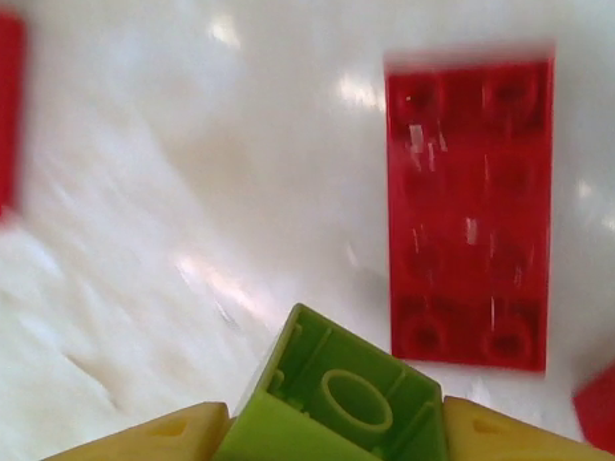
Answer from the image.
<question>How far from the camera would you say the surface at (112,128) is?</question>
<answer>About 15.0 centimetres.</answer>
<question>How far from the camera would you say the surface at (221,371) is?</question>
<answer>About 15.1 centimetres.</answer>
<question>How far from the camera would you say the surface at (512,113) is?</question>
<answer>About 9.8 centimetres.</answer>
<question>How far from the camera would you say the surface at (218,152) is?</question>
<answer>About 14.0 centimetres.</answer>
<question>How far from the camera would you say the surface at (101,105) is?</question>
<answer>About 15.0 centimetres.</answer>
